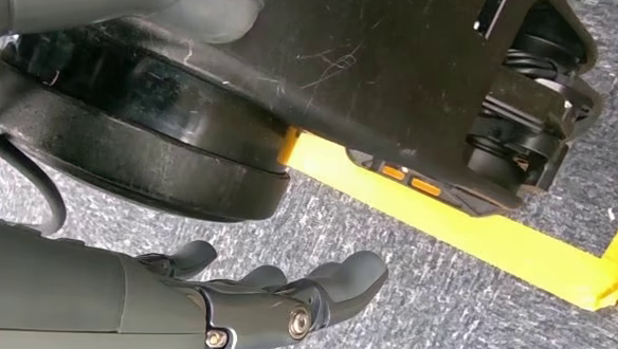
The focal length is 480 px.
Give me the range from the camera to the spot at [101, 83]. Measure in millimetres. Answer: About 121 mm from the camera.
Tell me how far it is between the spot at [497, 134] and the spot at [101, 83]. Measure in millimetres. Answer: Somewhere around 170 mm.
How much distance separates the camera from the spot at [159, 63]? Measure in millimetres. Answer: Depth: 121 mm.
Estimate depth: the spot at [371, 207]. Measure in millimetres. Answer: 570 mm from the camera.
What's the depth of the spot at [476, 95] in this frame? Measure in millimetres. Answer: It's 179 mm away.
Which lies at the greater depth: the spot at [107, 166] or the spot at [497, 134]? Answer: It would be the spot at [497, 134].
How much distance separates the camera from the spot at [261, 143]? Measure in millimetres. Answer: 147 mm, roughly.
